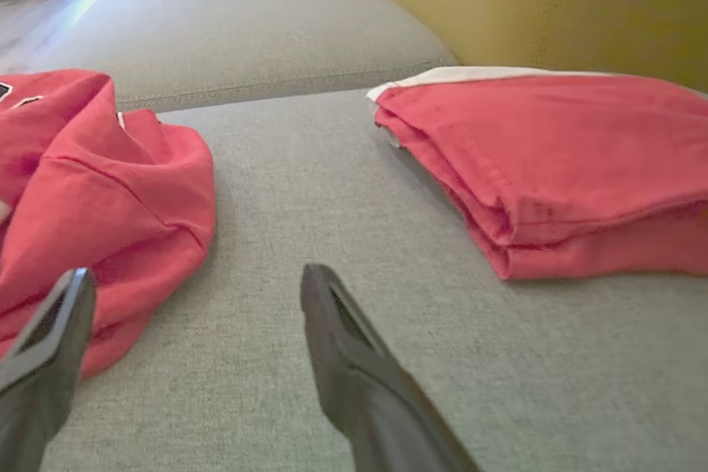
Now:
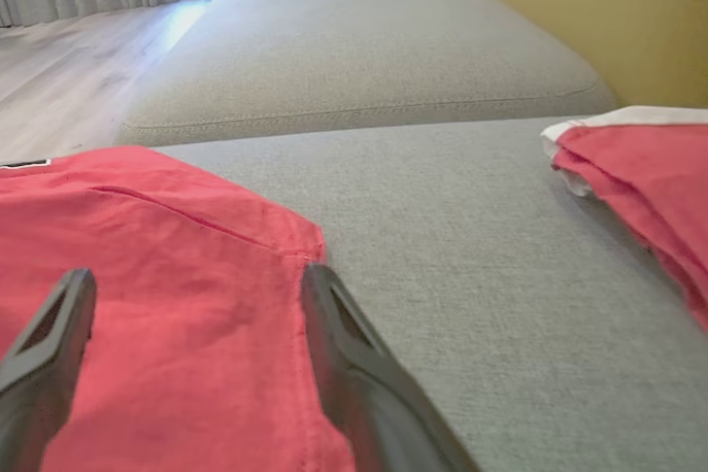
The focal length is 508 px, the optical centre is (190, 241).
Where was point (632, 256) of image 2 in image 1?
[430, 192]
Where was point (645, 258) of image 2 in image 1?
[440, 192]
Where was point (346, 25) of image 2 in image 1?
[228, 8]
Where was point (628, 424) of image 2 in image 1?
[405, 321]
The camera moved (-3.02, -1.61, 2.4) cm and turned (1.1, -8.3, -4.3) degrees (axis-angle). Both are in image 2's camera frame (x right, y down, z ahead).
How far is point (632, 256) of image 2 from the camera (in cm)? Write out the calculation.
In image 1: (430, 192)
Lens distortion: too large to triangulate
Depth by eye ≈ 20.9 cm
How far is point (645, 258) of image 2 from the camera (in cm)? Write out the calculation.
In image 1: (440, 192)
Lens distortion: too large to triangulate
Depth by eye ≈ 20.7 cm
